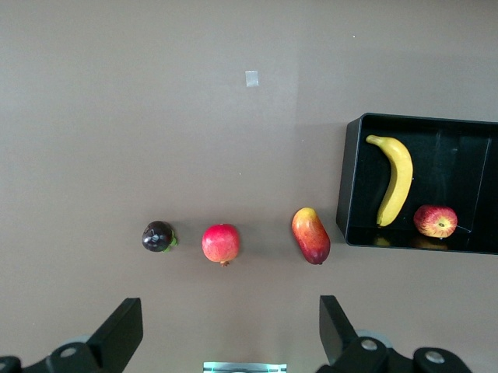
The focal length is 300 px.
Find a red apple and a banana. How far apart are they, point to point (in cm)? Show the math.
Red apple: at (434, 221), depth ≈ 58.6 cm
Banana: at (391, 147), depth ≈ 59.1 cm
Difference in the image plane ≈ 16.7 cm
Depth difference = 59.1 - 58.6 = 0.5 cm
Straight-line distance = √(difference in the image plane² + depth difference²) = √(16.7² + 0.5²) = 16.7 cm
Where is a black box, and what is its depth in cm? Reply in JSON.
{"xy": [454, 153], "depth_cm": 62.6}
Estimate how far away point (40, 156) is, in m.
0.62
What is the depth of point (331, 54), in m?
0.59
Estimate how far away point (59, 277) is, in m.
0.67
